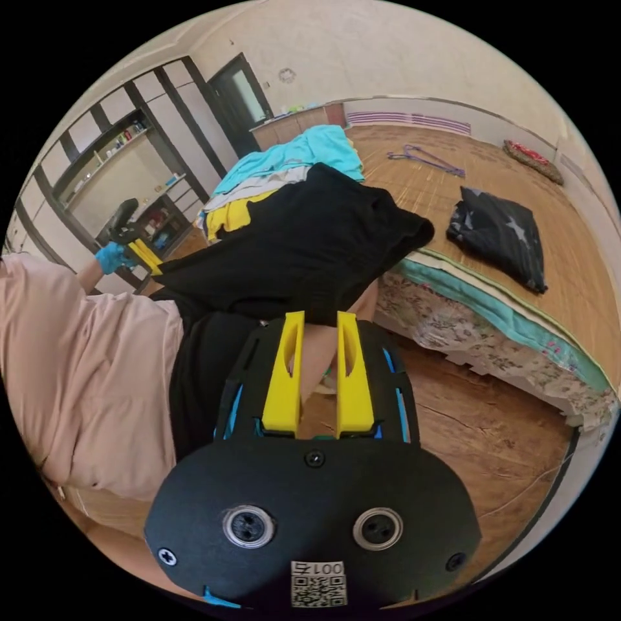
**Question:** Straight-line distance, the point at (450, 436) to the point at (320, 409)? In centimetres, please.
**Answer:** 62

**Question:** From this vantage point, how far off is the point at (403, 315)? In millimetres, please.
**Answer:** 521

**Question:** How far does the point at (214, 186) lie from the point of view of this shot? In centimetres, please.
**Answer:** 245

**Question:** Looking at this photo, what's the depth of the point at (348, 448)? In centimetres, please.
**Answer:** 5

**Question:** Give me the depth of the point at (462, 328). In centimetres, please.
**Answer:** 35

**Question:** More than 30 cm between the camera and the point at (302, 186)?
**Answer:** Yes

